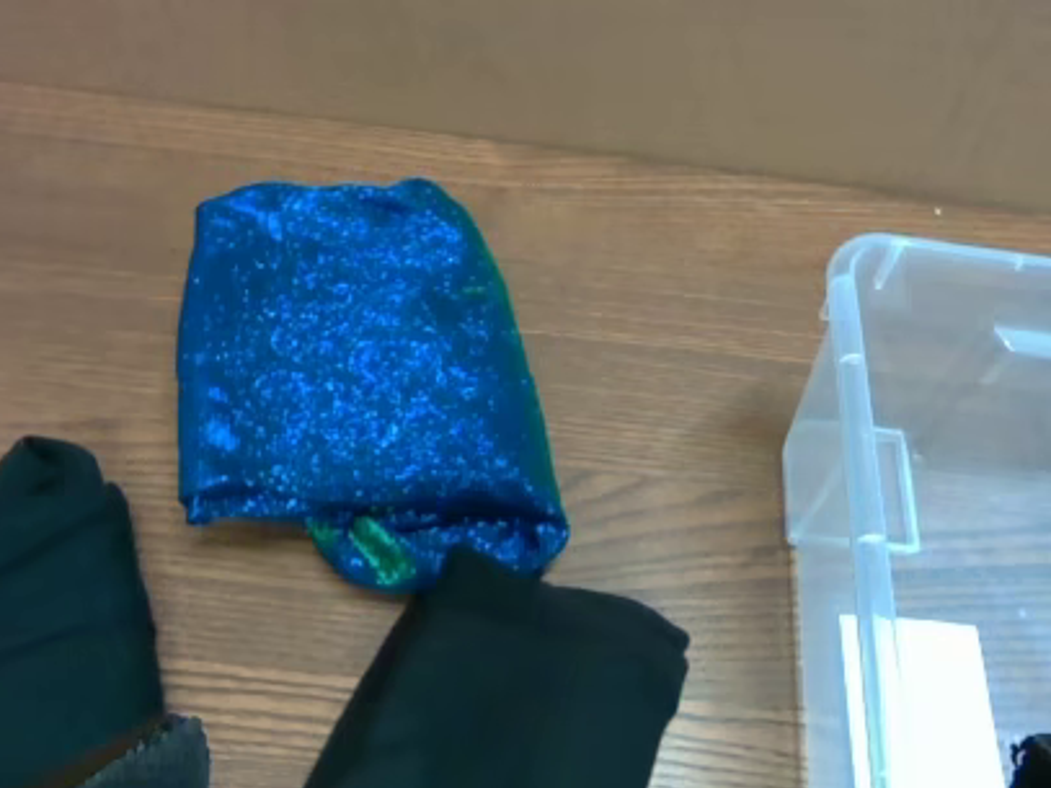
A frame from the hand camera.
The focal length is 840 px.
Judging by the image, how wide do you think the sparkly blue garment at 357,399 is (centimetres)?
Something like 16.6 centimetres.
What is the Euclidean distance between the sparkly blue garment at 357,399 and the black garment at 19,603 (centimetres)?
Looks like 16.3 centimetres.
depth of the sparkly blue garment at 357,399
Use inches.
15.3 inches, roughly.
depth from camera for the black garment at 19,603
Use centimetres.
The black garment at 19,603 sits about 34.8 centimetres away.
